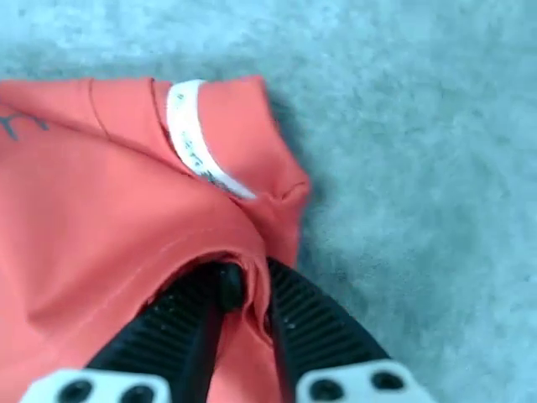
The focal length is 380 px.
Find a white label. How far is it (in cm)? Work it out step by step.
Position in the image: (194, 138)
Endpoints: (176, 84), (220, 185)
Size in the image = sqrt((220 - 176)^2 + (185 - 84)^2) = 110 px
True size: about 3.3 cm
Distance from the camera = focal length * true size / size in the image = 380 * 3.3 / 110 = 11.4 cm
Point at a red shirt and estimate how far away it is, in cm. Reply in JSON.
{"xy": [110, 193], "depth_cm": 12.0}
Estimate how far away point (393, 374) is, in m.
0.08
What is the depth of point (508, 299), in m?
0.17
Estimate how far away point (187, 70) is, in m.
0.13
